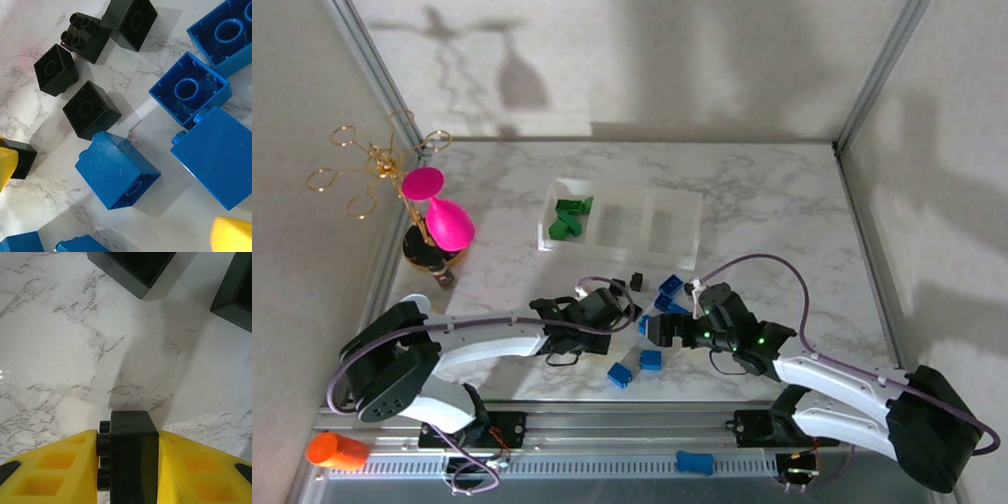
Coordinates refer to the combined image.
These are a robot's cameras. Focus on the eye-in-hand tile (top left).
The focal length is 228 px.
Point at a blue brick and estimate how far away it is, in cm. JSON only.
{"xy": [116, 170], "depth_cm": 13.3}
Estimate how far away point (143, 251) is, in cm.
14.8
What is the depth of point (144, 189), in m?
0.151
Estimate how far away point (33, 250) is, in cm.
18.9
